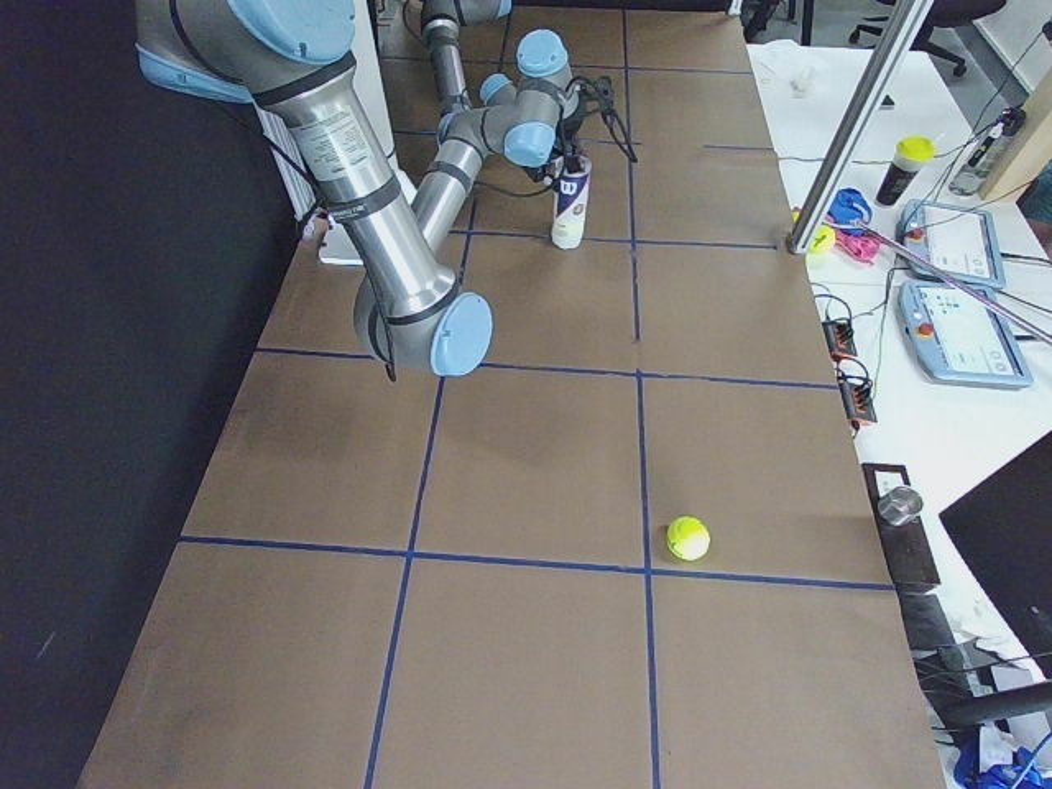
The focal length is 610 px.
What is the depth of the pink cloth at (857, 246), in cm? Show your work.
Edge pixels: (835, 239), (879, 253)
Actual span ≈ 11.5 cm
Apparent span = √((879 - 835)² + (253 - 239)²) = 46 px
Distance from the camera = focal length · actual span / apparent span = 610 · 11.5 / 46 = 152.5 cm
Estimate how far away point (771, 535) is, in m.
1.039
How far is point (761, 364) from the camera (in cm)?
125.6
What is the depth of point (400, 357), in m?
0.862
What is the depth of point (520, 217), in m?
1.511
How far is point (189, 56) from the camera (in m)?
0.630
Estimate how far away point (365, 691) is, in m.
0.904
